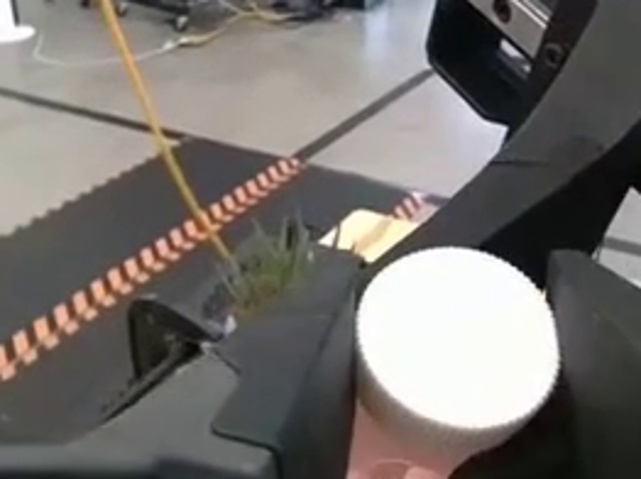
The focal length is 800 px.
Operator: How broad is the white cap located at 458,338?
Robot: 2.3 centimeters
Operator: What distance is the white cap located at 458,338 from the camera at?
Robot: 9.4 centimeters
